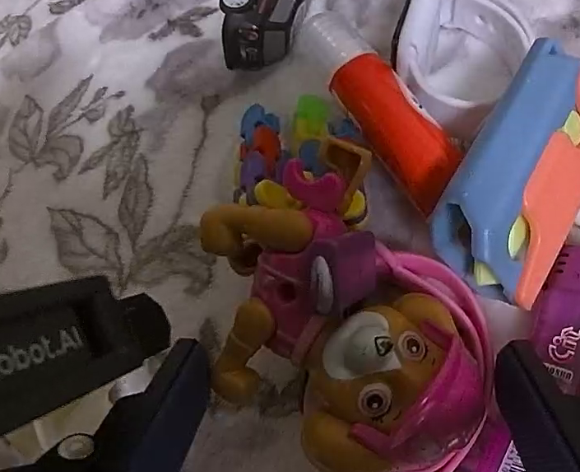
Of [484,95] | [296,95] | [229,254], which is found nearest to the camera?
[229,254]

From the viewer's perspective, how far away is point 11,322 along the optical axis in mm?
67

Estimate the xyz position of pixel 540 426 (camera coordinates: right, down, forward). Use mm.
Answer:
(44, 35, 78)

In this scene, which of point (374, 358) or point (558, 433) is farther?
point (374, 358)

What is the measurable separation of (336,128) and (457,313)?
63 mm

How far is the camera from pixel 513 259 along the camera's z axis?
11.4cm

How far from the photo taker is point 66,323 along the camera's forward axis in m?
0.076

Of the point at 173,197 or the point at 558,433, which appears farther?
the point at 173,197

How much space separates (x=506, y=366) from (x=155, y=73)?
0.629ft

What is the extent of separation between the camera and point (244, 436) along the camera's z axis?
0.473 feet

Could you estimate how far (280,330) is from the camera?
0.114m

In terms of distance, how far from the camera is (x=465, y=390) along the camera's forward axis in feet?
0.323

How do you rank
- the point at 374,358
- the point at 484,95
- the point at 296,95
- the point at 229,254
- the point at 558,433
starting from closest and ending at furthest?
the point at 558,433 < the point at 374,358 < the point at 229,254 < the point at 484,95 < the point at 296,95

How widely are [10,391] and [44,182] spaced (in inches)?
7.01

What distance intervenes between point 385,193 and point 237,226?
59 mm

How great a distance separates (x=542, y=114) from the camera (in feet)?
0.374

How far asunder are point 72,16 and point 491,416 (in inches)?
10.69

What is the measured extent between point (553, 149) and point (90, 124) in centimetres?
19.5

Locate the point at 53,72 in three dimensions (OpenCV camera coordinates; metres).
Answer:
(-0.134, -0.089, 0.251)

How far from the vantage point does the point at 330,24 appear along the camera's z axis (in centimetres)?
15.3

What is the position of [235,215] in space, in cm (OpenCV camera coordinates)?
(-1.3, -0.5, 11.8)

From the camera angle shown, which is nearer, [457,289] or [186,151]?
[457,289]

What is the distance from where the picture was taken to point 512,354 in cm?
9.5
